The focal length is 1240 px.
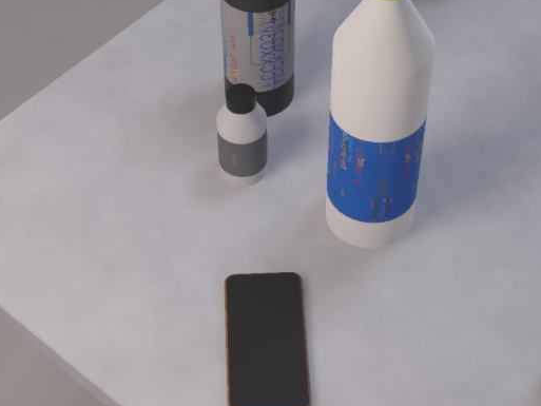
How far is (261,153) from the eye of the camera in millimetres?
1249

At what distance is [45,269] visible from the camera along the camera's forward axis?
1.210 meters

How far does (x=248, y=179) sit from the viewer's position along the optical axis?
1.269m

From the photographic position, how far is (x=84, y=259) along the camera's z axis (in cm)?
121.7

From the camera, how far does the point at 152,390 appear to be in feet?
3.682

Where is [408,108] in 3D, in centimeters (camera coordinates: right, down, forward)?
(12.0, -8.2, 107.9)

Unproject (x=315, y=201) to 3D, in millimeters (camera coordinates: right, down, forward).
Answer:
(46, -1, 1262)

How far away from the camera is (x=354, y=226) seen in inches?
47.37

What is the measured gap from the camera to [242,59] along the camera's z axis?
127.6cm

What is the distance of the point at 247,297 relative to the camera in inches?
46.34

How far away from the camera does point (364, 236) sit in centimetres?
121.1

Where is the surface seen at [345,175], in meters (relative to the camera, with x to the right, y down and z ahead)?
(0.070, -0.026, 1.156)
